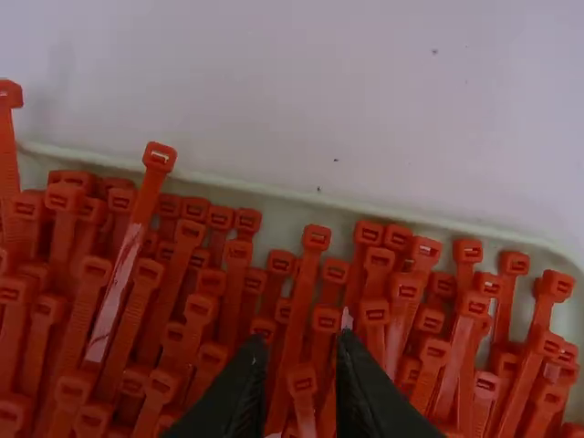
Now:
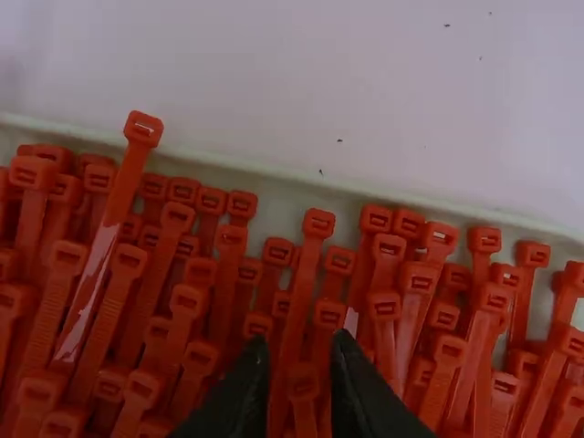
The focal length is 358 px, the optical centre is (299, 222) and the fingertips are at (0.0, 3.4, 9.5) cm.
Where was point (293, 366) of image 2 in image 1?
[294, 365]
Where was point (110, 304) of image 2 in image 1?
[132, 311]
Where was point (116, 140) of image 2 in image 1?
[135, 166]
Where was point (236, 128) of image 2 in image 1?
[242, 150]
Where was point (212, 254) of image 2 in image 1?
[221, 266]
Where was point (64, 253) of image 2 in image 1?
[91, 267]
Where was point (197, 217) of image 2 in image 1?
[207, 233]
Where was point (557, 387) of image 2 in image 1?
[534, 385]
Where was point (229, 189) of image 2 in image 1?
[236, 207]
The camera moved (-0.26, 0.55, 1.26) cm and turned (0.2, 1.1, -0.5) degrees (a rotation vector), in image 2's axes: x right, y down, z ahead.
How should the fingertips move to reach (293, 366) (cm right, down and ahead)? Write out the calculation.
In image 1: (294, 365)
Lens distortion: small
Without the rotation = (294, 365) rotated by (-0.2, -1.1, 0.5) degrees = (286, 366)
Shift in x = 286 - 293 = -7 px, too small to triangulate
Depth by eye ≈ 10.3 cm
Right of the camera = (x - centre x) * depth / focal length = (293 - 299) * 10.3 / 358 = -0.2 cm
Down from the camera = (y - centre y) * depth / focal length = (366 - 222) * 10.3 / 358 = 4.1 cm
From the fingertips = (right, down, depth) - fingertips = (-0.2, 4.1, 10.3) - (0.0, 3.4, 9.5) = (-0.2, 0.7, 0.8) cm
Between the fingers? maybe
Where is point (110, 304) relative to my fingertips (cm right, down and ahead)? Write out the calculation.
In image 1: (132, 311)
Lens distortion: small
Without the rotation = (132, 311) rotated by (-0.2, -1.1, 0.5) degrees = (123, 312)
Shift in x = 123 - 110 = 13 px
Pixels from centre = 123 - 299 = -176 px
Depth = (focal length * move right - pixels from centre * move ahead) / shift = (358 * (-0.26) - (-176) * 1.26) / 13 = (-93.08 - (-221.76)) / 13 = 128.68 / 13 = 9.9 cm
Right of the camera = (x - centre x) * depth / focal length = (110 - 299) * 9.9 / 358 = -5.2 cm
Down from the camera = (y - centre y) * depth / focal length = (304 - 222) * 9.9 / 358 = 2.3 cm
From the fingertips = (right, down, depth) - fingertips = (-5.2, 2.3, 9.9) - (0.0, 3.4, 9.5) = (-5.2, -1.1, 0.4) cm
Between the fingers? no
